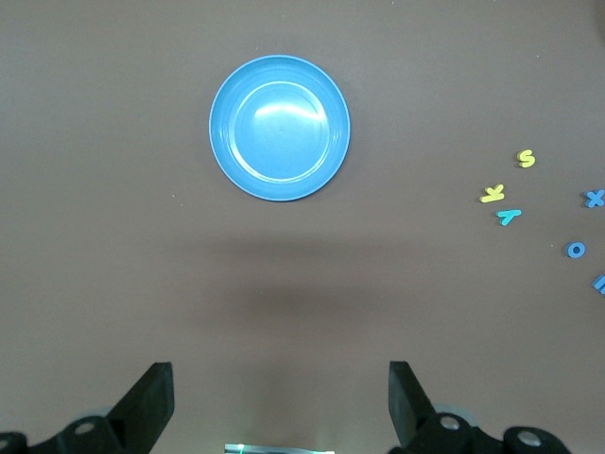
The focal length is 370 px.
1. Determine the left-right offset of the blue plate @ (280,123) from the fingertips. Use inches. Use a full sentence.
Centering the tool tip on the blue plate @ (280,123) calls for a sideways translation of 1.0 inches left.
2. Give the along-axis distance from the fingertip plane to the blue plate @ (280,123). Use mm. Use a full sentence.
In the gripper's forward direction, the gap from the tips to the blue plate @ (280,123) measures 379 millimetres.
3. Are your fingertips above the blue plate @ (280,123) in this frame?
No.
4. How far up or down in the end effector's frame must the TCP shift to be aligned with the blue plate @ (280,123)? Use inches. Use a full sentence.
For the arm to point straight at the blue plate @ (280,123), its up/down shift in the gripper frame is 7.3 inches up.
